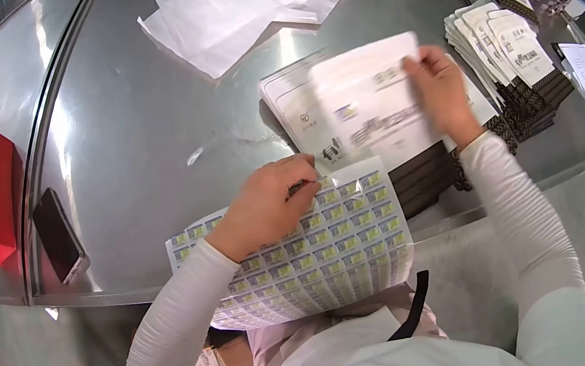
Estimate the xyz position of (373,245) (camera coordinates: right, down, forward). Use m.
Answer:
(0.094, 0.074, 0.332)

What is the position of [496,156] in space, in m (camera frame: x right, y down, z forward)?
(0.224, -0.027, 0.267)

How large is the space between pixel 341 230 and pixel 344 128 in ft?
0.39

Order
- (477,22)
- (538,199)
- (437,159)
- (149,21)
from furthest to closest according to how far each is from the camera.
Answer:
1. (149,21)
2. (477,22)
3. (437,159)
4. (538,199)

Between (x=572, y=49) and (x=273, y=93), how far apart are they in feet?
2.65

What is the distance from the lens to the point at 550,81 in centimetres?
39.0

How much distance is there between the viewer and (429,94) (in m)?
0.31

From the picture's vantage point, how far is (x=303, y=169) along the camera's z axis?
0.32m

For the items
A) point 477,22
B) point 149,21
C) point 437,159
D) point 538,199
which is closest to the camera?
point 538,199

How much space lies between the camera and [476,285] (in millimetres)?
989

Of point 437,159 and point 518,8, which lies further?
point 518,8

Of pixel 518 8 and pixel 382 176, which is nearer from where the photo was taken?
pixel 382 176

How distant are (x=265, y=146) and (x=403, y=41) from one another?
0.760ft

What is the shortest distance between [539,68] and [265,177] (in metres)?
0.57

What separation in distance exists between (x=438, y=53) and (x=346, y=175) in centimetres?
18.9

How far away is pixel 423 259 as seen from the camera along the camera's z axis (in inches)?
41.10

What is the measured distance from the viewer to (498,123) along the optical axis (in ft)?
1.30

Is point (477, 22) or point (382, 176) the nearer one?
point (382, 176)

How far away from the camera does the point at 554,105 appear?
365mm

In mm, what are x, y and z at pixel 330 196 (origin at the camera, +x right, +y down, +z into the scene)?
(44, 16, 343)

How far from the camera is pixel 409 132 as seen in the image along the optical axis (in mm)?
349

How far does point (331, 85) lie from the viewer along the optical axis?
0.32 meters

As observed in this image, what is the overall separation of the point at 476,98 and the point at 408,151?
8.19 inches
